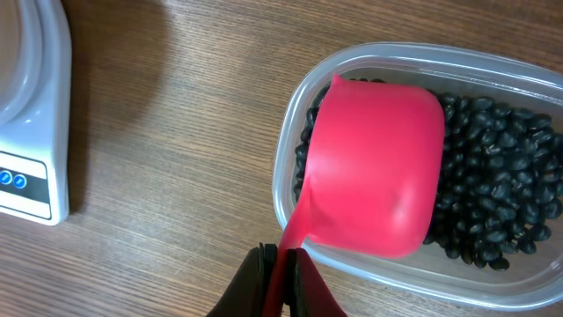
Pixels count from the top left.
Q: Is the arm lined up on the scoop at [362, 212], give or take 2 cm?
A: nope
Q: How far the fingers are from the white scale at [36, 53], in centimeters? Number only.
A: 22.9
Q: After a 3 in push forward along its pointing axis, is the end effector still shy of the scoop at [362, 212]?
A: nope
